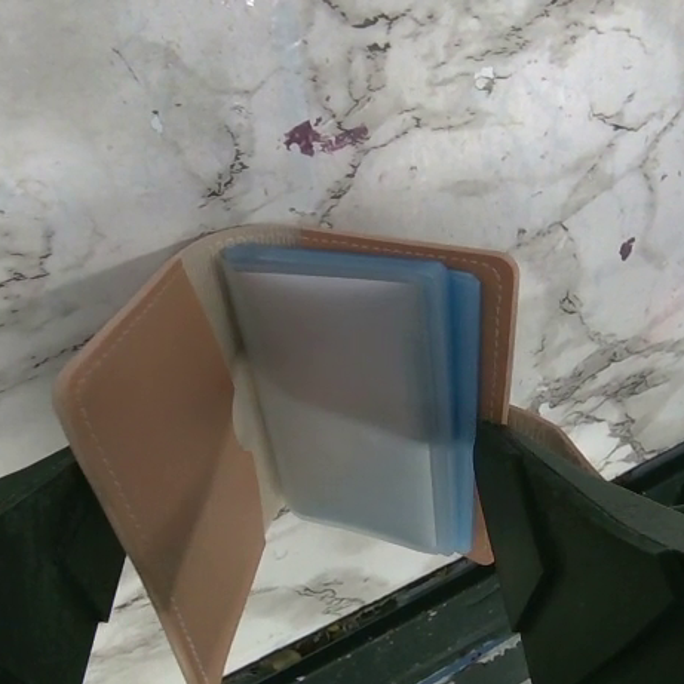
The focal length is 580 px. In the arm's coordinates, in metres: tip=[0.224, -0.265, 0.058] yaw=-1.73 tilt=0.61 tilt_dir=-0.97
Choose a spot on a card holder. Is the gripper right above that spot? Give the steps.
Card holder: pixel (153, 431)
Going straight down, the gripper lands at: (274, 394)
Gap right in the picture: about -0.038 m
Gap up in the picture: about 0.015 m, after correcting for the viewing angle (in raw pixels, the point is below the landing spot)
Picture right, in the arm's axes = (cos(yaw), sin(yaw)) = (cos(-1.73), sin(-1.73)) = (-0.159, -0.987)
Picture up, in the arm's axes = (-sin(yaw), cos(yaw)) = (0.987, -0.159)
Move = gap right * picture right + gap up * picture up = -0.038 * (-0.159, -0.987) + 0.015 * (0.987, -0.159) = (0.021, 0.035) m
Target = tip + move = (0.224, -0.265) + (0.021, 0.035) = (0.245, -0.230) m
Distance to move = sqrt(0.021^2 + 0.035^2) = 0.041 m
Lined up (within 0.02 m)? 0.041 >= 0.02, so no
